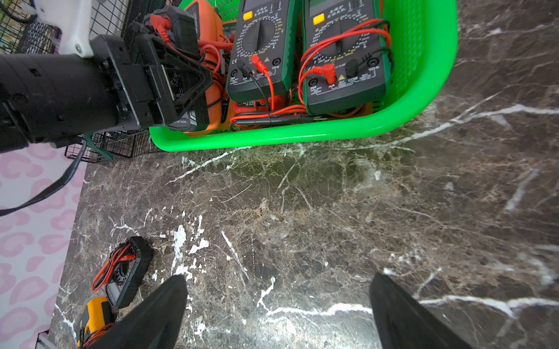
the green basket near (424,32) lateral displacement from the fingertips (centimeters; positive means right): 12.0
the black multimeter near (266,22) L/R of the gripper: left
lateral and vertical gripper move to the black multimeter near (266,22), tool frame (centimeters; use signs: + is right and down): -1.5, -13.7
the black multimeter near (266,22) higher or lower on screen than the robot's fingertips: higher
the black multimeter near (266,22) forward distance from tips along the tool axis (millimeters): 228
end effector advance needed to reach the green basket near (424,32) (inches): 5.2
